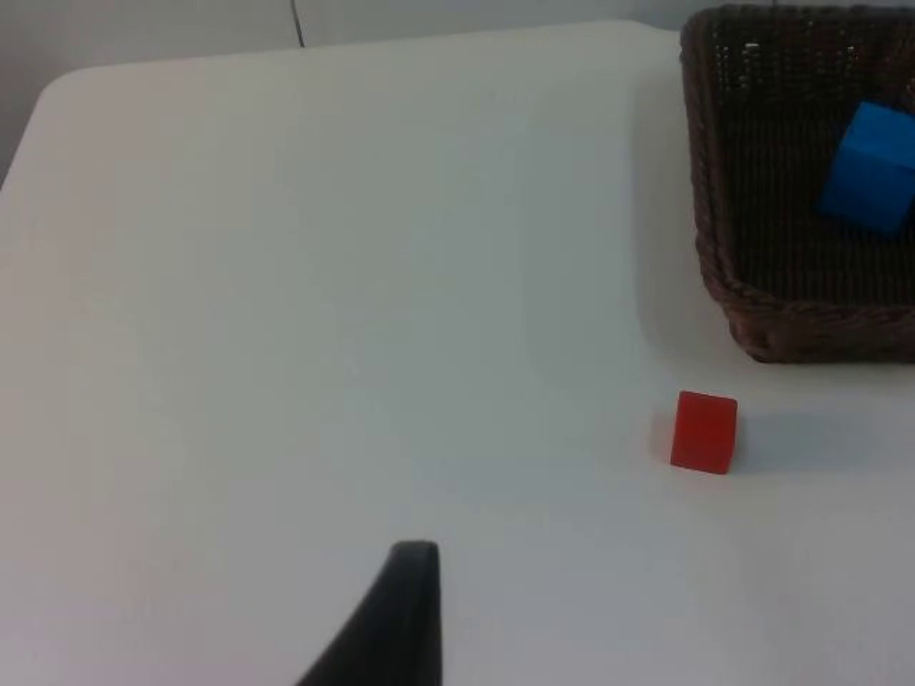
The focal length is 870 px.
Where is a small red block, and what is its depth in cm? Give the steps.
Location: (706, 418)
Endpoints: (698, 469), (711, 396)
Size in pixels = sqrt((711 - 698)^2 + (469 - 396)^2) = 74 px
Real size ≈ 3.8 cm
Depth = focal length * real size / size in pixels = 870 * 3.8 / 74 = 44.7 cm
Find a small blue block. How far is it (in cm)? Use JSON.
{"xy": [868, 192], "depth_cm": 51.9}
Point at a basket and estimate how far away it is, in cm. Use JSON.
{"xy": [811, 289], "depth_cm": 51.9}
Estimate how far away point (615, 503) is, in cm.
44.8
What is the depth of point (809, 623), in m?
0.403
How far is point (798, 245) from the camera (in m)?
0.543
